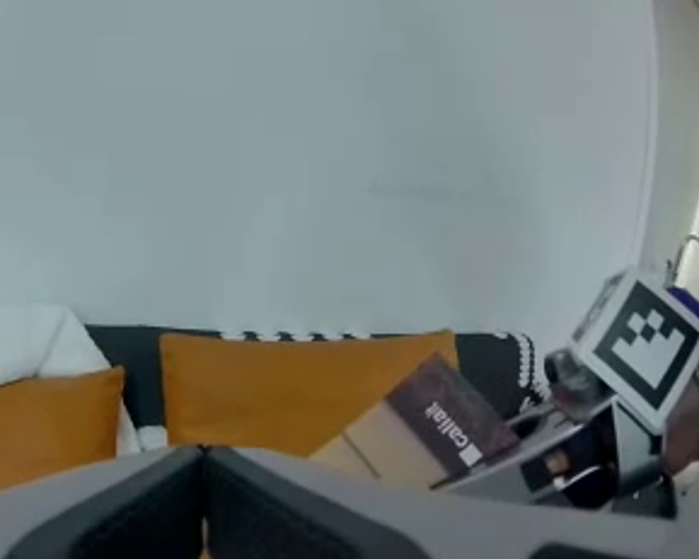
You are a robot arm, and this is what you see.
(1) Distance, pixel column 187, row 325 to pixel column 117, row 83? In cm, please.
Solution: They're about 43.8 cm apart.
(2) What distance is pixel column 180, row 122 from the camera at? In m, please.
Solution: It's roughly 0.517 m from the lens.
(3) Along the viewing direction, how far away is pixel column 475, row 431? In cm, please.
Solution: 24.9 cm, roughly.
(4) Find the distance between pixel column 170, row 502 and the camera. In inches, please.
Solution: 3.1 in.
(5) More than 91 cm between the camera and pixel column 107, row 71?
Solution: No.
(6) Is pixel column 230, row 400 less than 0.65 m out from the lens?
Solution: Yes.
